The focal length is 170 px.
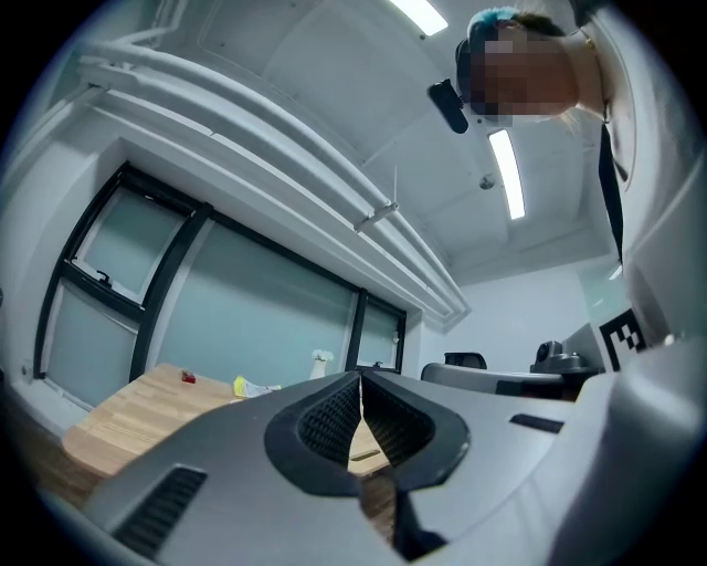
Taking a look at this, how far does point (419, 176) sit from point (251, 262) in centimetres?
223.3

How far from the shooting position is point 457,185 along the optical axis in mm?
1897

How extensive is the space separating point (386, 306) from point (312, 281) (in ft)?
3.383

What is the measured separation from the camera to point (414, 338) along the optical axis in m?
2.130

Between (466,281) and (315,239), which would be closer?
(315,239)

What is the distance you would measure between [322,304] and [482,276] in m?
2.900

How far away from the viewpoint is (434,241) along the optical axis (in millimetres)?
2893

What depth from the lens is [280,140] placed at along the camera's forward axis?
767mm

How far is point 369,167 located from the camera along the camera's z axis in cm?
189.1

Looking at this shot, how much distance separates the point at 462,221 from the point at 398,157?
1537 mm

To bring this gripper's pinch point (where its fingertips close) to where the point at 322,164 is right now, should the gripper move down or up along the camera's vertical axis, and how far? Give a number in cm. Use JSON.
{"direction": "up", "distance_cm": 75.5}

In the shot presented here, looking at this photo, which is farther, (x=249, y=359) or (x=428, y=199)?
(x=428, y=199)

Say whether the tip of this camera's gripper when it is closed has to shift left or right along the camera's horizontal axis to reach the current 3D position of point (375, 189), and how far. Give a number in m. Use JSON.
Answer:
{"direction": "right", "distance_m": 0.117}

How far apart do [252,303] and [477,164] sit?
2900 millimetres

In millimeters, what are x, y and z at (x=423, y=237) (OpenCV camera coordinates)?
(1102, -777, 2530)

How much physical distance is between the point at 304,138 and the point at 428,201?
7.013ft

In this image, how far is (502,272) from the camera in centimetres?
238.8

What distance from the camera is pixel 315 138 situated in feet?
2.311

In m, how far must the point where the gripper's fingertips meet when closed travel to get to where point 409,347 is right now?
2.285

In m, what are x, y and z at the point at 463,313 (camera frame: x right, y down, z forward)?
(1.935, 0.510, 2.665)

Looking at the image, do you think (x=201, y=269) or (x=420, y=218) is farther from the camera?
(x=420, y=218)

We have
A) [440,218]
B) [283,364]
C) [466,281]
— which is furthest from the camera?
[466,281]

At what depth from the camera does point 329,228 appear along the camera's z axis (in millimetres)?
1340

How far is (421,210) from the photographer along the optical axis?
2418 millimetres

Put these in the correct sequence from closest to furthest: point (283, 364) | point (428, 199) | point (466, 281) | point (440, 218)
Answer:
point (283, 364)
point (428, 199)
point (440, 218)
point (466, 281)

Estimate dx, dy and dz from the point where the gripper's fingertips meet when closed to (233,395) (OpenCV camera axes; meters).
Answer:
(-0.528, 0.418, 0.429)

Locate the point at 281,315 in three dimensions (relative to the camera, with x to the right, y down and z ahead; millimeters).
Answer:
(-600, 247, 1266)
